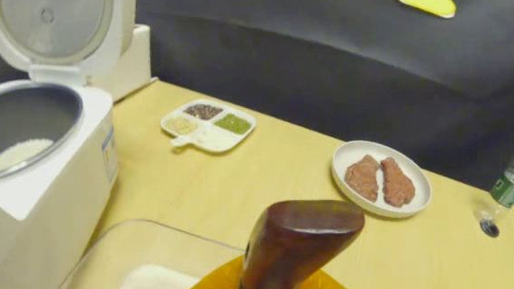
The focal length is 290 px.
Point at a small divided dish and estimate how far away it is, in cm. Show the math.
Position in the image: (222, 124)
Endpoints: (163, 117), (250, 133)
Size in pixels = √((250 − 163)² + (133 − 117)²) = 88 px
Actual size ≈ 17.8 cm
Depth = focal length × actual size / size in pixels = 290 × 17.8 / 88 = 58.7 cm
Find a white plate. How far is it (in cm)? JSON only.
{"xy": [351, 151], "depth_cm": 55.8}
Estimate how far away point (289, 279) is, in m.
0.088
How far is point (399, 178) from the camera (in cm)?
50.3
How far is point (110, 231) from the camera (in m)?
0.311
